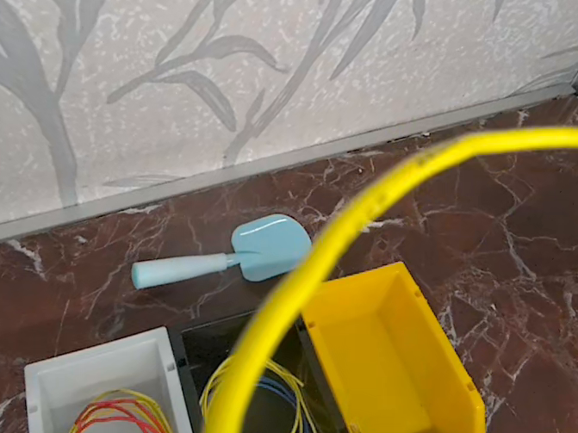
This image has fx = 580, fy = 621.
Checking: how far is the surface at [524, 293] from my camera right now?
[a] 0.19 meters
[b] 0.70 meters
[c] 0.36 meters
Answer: [b]
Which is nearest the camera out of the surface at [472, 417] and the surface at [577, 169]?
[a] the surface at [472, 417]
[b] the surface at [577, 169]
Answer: [a]
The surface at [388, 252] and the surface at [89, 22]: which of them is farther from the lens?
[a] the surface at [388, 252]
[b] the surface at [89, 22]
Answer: [a]
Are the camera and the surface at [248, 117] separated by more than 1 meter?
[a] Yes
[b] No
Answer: [b]
